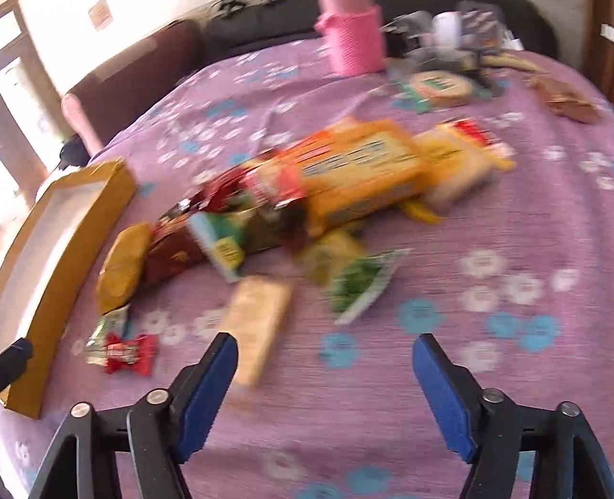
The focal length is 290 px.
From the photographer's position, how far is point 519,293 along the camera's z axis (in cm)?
14.1

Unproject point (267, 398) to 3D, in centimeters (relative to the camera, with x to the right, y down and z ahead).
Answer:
(-2.3, 8.1, 14.5)

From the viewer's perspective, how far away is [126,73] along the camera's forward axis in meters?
1.080

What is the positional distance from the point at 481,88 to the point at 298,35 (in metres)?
1.262

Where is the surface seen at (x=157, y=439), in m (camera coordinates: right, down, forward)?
(-0.038, 0.046, 0.054)

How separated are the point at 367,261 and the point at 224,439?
0.128m

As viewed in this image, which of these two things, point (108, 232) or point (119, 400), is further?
point (108, 232)

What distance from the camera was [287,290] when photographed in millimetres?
179

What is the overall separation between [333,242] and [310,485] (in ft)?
0.434

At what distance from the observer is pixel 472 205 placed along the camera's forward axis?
7.42 inches

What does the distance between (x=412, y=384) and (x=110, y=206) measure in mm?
332

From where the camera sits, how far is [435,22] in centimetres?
35.5

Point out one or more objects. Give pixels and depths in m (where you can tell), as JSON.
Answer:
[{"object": "cracker pack", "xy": [260, 323], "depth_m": 0.166}, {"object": "box", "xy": [55, 242]}]

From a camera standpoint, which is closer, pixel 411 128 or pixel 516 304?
pixel 516 304

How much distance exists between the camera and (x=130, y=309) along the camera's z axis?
0.679 feet

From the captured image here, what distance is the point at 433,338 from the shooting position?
100 millimetres

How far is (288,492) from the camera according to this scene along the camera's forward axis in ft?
0.357

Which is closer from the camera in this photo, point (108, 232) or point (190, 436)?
point (190, 436)
